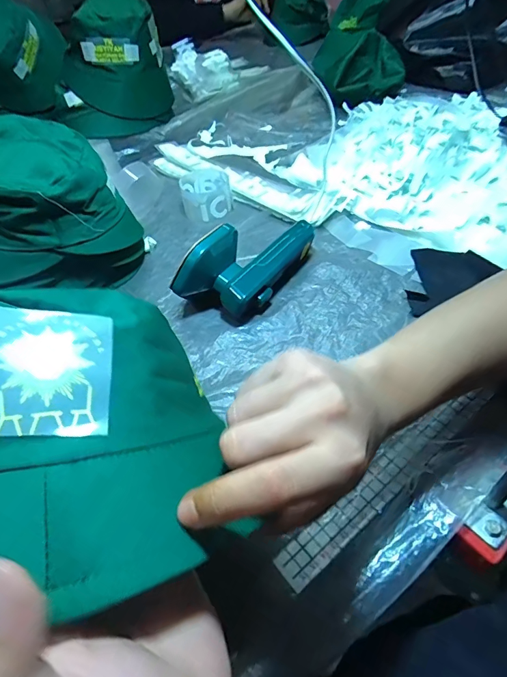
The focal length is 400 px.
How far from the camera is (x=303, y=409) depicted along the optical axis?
190 mm

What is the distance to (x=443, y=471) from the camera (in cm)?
32.4

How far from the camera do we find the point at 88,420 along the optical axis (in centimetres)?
18.0

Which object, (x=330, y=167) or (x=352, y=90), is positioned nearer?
(x=330, y=167)

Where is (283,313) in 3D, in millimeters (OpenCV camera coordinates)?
(33, -28, 453)

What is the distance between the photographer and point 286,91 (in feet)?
2.77

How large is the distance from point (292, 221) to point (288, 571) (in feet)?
1.43

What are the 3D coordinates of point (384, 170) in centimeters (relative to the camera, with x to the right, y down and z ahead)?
(19.1, -24.5, 59.1)

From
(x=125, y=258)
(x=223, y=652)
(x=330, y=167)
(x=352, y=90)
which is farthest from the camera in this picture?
(x=352, y=90)

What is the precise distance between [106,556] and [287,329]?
0.31 m

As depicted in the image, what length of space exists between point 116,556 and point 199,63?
1.02 meters

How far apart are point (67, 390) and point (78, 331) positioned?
0.03 m

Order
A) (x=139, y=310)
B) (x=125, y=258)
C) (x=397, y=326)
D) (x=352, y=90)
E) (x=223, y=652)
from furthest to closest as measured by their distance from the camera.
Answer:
1. (x=352, y=90)
2. (x=125, y=258)
3. (x=397, y=326)
4. (x=139, y=310)
5. (x=223, y=652)

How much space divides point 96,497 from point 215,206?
1.592 feet

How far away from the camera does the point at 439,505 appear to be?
309 millimetres

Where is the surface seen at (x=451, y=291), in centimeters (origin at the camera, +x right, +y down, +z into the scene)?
(22.0, -5.2, 44.9)

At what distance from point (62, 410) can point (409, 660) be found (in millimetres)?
336

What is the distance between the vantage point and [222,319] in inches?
17.92

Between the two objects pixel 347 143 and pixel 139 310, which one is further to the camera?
pixel 347 143

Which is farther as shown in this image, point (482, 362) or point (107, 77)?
point (107, 77)

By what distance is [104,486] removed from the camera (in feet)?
0.56

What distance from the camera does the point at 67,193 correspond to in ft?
1.33

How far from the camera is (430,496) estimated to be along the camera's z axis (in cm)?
31.4
